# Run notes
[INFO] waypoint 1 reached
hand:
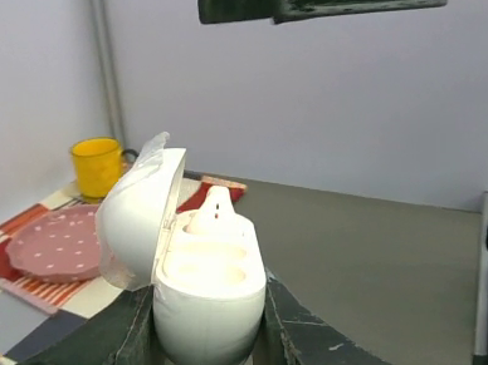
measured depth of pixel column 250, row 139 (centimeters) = 95.8
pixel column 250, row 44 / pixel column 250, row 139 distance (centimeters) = 17.8
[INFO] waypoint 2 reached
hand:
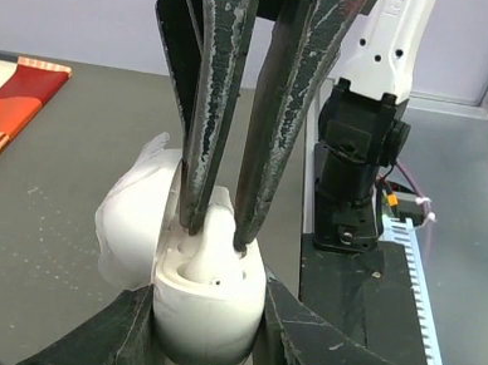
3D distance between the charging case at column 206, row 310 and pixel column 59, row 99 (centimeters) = 68.4
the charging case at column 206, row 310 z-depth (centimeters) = 9.3
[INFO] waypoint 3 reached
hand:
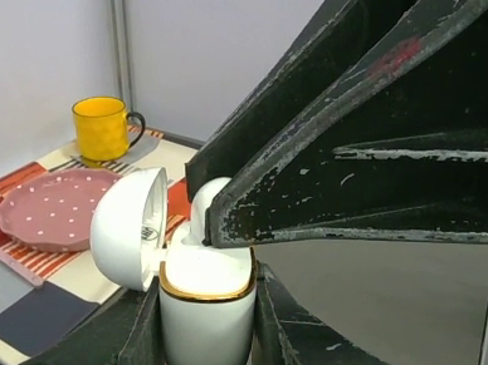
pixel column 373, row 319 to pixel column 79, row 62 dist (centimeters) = 68.8
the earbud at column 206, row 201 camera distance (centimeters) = 12.5
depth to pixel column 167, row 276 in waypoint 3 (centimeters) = 10.8
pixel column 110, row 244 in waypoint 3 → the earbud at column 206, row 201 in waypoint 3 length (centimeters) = 3.1
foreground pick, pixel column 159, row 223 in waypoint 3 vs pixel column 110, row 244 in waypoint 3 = pixel column 110, row 244 in waypoint 3
